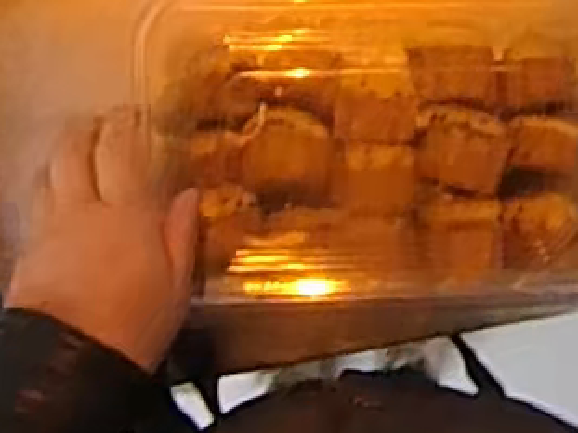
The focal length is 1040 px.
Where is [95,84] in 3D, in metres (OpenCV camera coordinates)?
(-0.106, -0.073, 0.581)

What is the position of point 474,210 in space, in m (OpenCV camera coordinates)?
(0.090, -0.003, 0.496)

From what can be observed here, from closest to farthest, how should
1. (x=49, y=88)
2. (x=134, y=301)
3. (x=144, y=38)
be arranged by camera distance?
(x=134, y=301)
(x=144, y=38)
(x=49, y=88)

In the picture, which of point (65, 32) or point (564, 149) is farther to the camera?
point (65, 32)

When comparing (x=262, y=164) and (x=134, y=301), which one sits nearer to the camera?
(x=134, y=301)

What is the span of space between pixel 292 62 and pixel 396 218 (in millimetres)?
94

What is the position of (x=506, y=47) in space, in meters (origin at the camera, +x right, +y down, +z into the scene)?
(0.109, -0.085, 0.512)

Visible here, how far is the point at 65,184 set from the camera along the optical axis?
45.0 cm

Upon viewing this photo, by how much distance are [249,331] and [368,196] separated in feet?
0.338

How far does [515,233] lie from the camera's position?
1.618 feet

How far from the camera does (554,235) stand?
490 mm

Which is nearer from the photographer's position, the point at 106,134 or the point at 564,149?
the point at 106,134

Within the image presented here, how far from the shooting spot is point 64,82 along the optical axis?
58.0cm

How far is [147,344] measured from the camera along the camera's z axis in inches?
16.99

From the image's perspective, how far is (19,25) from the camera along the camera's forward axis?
58.3 cm

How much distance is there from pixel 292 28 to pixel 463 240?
134 mm

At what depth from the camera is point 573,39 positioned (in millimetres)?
505

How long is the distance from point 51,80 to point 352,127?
18.3 cm

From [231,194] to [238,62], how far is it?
65 mm

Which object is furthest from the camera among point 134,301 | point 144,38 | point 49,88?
point 49,88

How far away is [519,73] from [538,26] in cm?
2.6

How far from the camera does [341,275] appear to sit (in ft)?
1.650

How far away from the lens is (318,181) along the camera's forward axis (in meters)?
0.503
